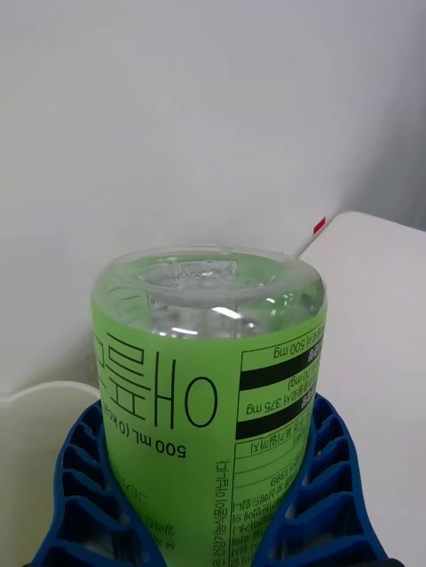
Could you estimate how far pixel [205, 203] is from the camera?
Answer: Somewhere near 46.5 cm.
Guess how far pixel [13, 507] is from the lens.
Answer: I'd say 39.3 cm.
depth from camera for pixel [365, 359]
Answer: I'd estimate 52.6 cm.
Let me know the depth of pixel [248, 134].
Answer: 47.1 cm, roughly.
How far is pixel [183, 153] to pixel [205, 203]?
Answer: It's about 7.5 cm.
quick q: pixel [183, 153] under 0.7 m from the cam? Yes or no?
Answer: Yes.
